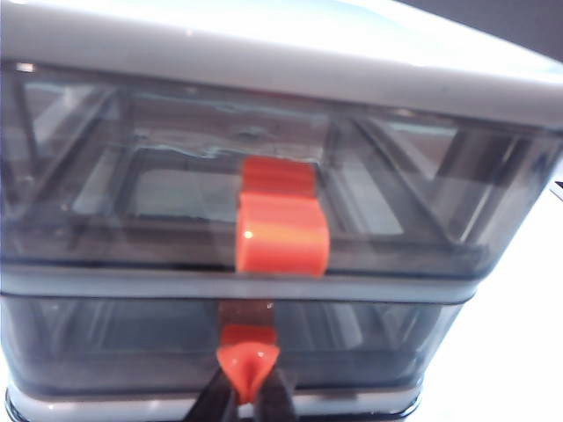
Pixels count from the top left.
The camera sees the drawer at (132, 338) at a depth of 0.10 metres.
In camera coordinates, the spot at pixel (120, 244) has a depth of 0.09 metres.
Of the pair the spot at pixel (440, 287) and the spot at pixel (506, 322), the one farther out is the spot at pixel (506, 322).
